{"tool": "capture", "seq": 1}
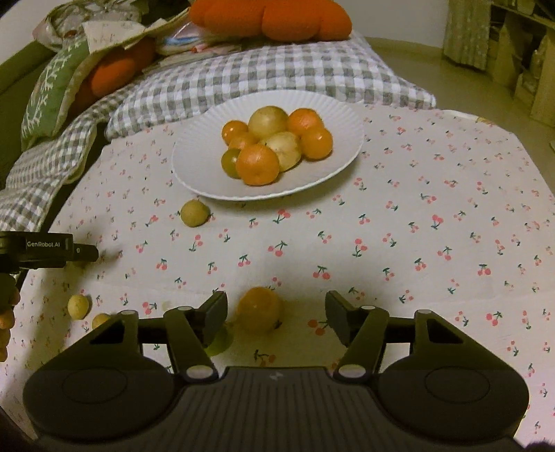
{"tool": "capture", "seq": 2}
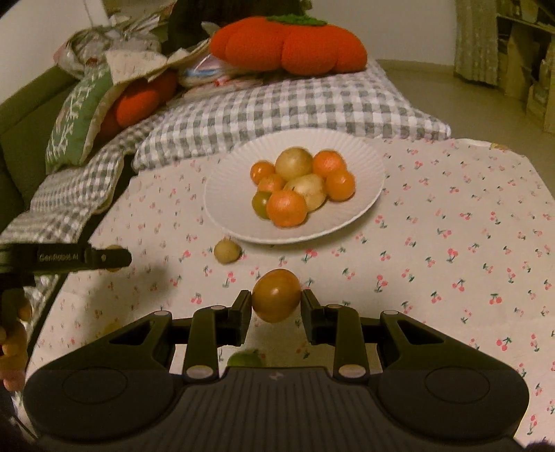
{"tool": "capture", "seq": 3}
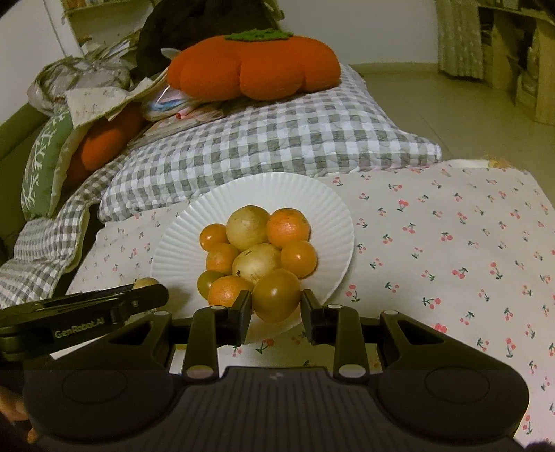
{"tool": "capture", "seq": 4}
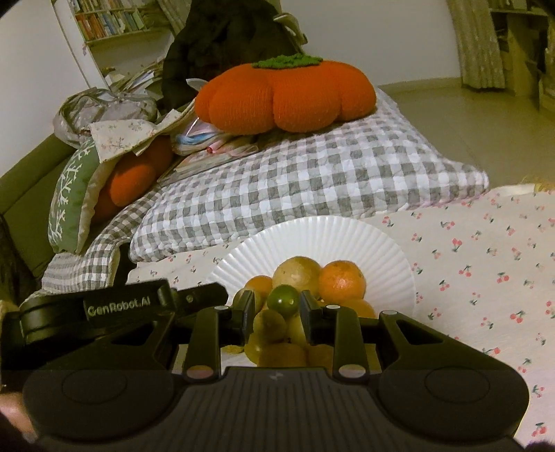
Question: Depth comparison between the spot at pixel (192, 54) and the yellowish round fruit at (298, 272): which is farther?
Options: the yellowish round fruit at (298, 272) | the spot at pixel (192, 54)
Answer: the spot at pixel (192, 54)

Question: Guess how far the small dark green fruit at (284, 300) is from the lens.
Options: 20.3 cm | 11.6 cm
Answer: 20.3 cm

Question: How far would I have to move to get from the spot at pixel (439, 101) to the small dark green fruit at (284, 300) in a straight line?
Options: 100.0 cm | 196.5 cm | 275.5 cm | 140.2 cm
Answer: 196.5 cm

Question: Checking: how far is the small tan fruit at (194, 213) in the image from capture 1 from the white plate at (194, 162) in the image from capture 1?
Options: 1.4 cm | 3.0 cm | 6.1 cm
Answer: 6.1 cm

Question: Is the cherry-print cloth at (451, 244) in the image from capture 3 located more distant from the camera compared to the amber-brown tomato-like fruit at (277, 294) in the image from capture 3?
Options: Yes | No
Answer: Yes

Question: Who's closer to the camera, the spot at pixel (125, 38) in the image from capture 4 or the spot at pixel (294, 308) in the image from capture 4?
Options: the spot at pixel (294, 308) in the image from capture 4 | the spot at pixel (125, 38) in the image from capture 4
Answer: the spot at pixel (294, 308) in the image from capture 4

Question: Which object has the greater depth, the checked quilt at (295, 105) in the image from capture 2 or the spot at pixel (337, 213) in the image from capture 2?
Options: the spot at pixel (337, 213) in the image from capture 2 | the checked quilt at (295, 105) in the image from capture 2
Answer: the checked quilt at (295, 105) in the image from capture 2

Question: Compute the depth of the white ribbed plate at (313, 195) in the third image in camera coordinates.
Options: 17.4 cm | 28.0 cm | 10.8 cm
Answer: 28.0 cm

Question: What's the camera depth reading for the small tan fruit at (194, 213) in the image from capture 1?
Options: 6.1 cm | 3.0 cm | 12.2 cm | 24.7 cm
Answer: 24.7 cm

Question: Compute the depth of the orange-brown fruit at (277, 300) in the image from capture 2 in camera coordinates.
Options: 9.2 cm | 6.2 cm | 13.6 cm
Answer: 13.6 cm

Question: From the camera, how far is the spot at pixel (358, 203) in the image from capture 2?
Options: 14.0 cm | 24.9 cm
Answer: 24.9 cm

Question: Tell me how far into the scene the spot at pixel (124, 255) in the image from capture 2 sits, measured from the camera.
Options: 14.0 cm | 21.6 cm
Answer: 21.6 cm

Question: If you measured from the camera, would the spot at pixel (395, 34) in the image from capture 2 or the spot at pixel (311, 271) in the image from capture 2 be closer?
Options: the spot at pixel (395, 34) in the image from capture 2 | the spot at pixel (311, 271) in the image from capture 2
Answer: the spot at pixel (311, 271) in the image from capture 2

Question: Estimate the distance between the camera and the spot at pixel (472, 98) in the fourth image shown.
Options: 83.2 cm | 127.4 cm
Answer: 127.4 cm

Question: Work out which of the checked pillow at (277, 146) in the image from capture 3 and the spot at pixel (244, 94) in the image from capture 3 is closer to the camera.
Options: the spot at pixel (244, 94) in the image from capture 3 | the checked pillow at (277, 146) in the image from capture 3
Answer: the checked pillow at (277, 146) in the image from capture 3

